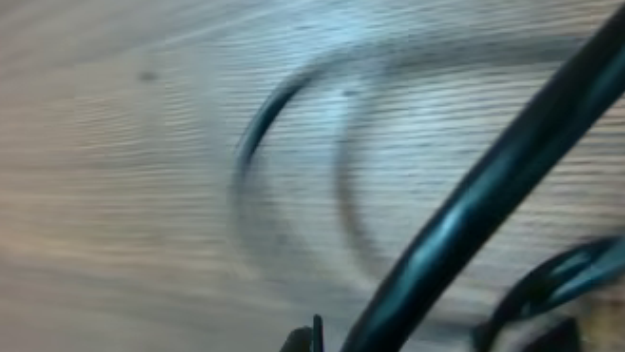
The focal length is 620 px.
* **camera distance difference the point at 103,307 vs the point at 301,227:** 3 in
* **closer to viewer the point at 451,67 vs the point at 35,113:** the point at 451,67
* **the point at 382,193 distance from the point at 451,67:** 2 in
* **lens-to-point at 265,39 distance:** 9 in
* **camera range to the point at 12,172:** 14 in
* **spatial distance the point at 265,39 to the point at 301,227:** 3 in
